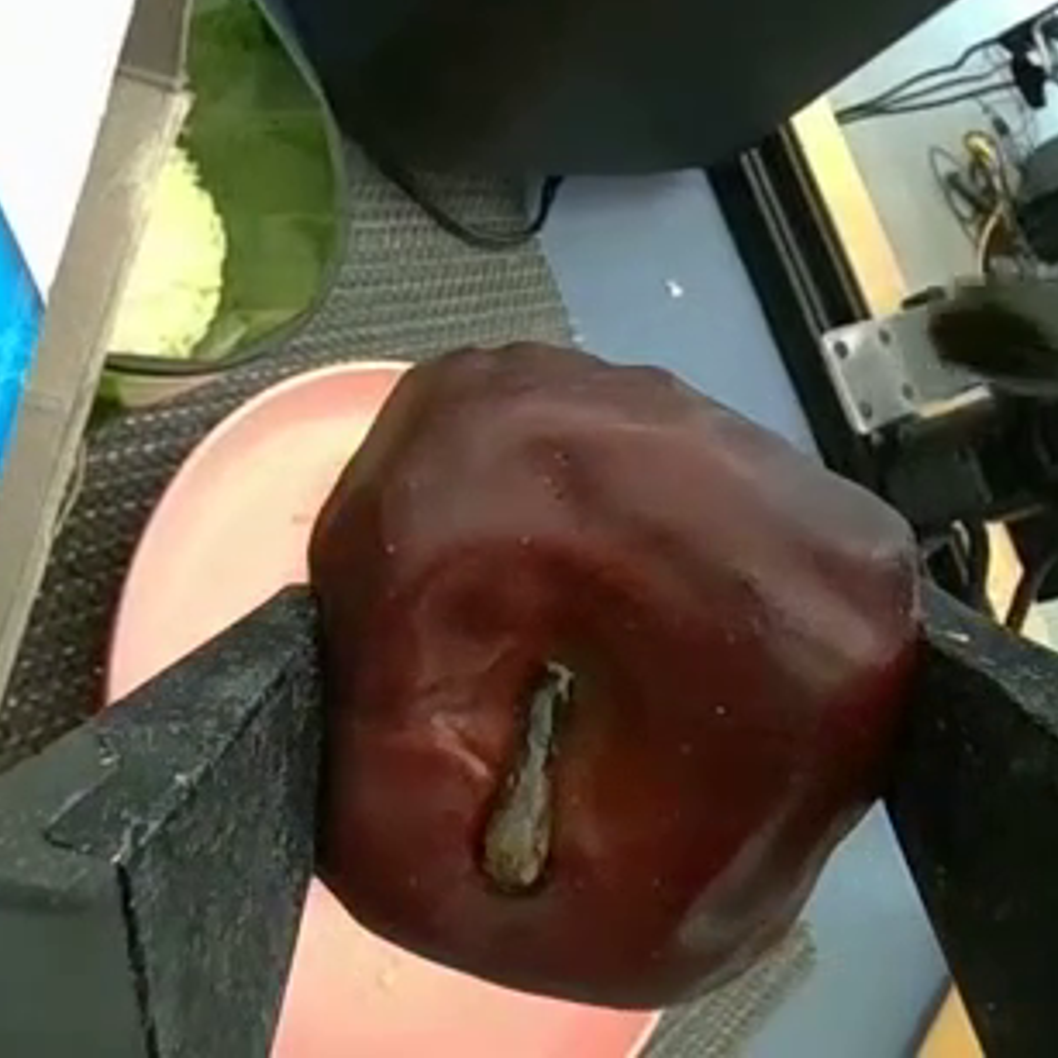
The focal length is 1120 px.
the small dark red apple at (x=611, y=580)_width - 5 centimetres
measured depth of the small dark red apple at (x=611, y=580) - 9 centimetres
